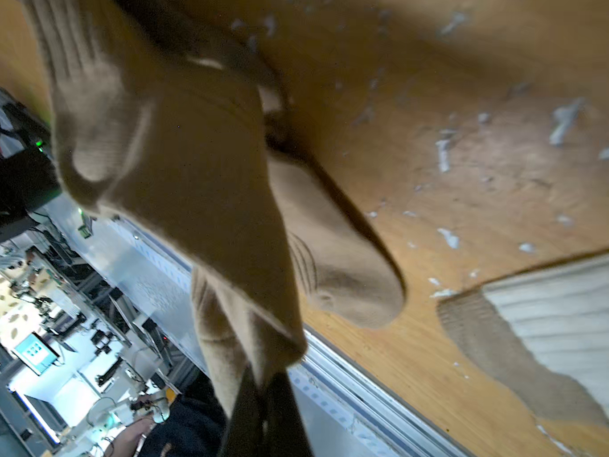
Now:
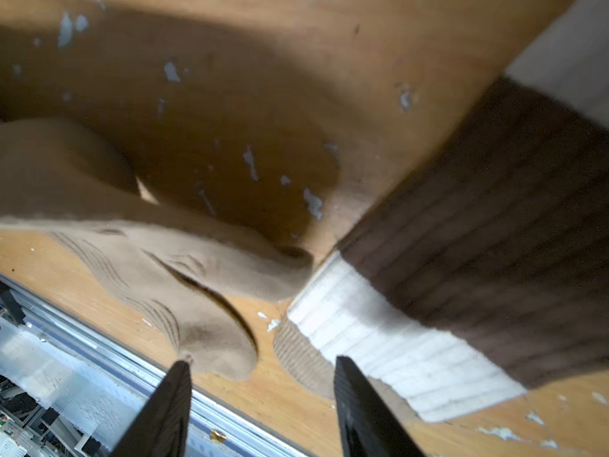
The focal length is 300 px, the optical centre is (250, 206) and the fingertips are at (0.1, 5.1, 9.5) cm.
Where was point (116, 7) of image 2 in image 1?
out of view
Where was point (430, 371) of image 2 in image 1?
out of view
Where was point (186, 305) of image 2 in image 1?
[337, 249]
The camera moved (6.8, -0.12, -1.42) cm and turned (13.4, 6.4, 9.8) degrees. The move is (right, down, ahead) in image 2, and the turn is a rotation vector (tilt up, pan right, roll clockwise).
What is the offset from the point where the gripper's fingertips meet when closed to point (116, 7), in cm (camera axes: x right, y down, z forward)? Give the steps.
In image 1: out of view, so can't triangulate
Depth ≈ 9.2 cm
Right of the camera ≈ -4.2 cm
Down from the camera ≈ -5.7 cm
Offset = (right, down, depth) - fingertips = (-4.2, -5.7, 9.2) - (0.1, 5.1, 9.5) = (-4.3, -10.8, -0.3) cm
Would closing now pinch that exact spot? no
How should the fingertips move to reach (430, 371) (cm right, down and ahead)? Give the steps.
In image 1: out of view, so can't triangulate
Depth ≈ 11.1 cm
Right of the camera ≈ 6.7 cm
Down from the camera ≈ 5.7 cm
Offset = (right, down, depth) - fingertips = (6.7, 5.7, 11.1) - (0.1, 5.1, 9.5) = (6.6, 0.6, 1.6) cm
Would closing now pinch that exact spot? no
